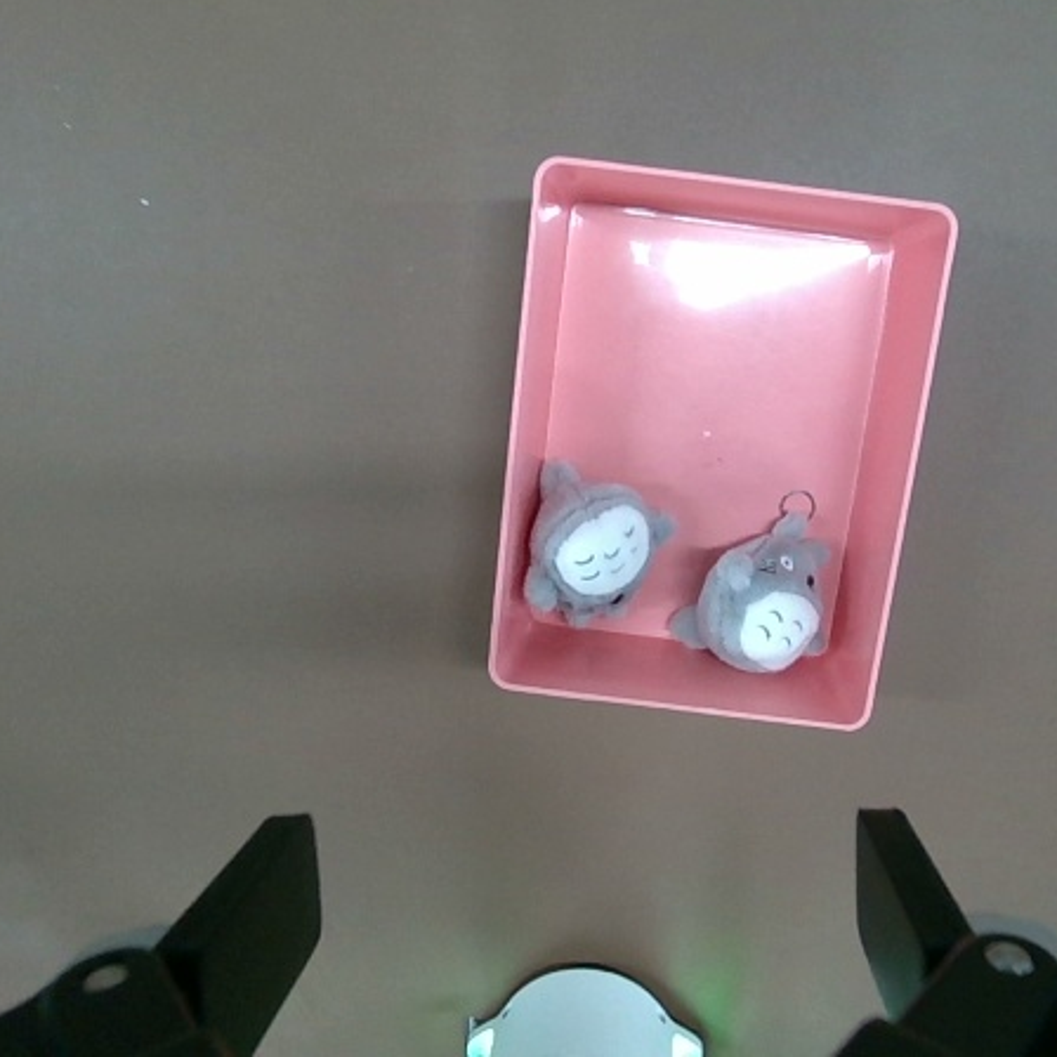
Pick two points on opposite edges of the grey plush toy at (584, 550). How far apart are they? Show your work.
True span ≈ 8.0 cm
Edge pixels: (533, 530), (645, 574)
Span in pixels = sqrt((645 - 533)^2 + (574 - 530)^2) = 120 px
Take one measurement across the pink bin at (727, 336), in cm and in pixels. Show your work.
True span ≈ 32.8 cm
Edge pixels: (685, 709), (748, 182)
Span in pixels = sqrt((748 - 685)^2 + (709 - 182)^2) = 531 px
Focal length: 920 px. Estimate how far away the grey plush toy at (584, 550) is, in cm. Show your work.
Distance = focal length * true span / span in pixels = 920 * 8.0 / 120 = 61.3 cm
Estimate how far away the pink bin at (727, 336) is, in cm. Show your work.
Distance = focal length * true span / span in pixels = 920 * 32.8 / 531 = 56.8 cm
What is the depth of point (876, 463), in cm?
60.8
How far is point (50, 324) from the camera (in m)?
0.64
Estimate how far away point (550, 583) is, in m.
0.60
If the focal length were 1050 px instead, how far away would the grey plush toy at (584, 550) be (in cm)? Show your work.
Distance = focal length * true span / span in pixels = 1050 * 8.0 / 120 = 70.0 cm
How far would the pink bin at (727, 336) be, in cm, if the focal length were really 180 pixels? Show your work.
Distance = focal length * true span / span in pixels = 180 * 32.8 / 531 = 11.1 cm
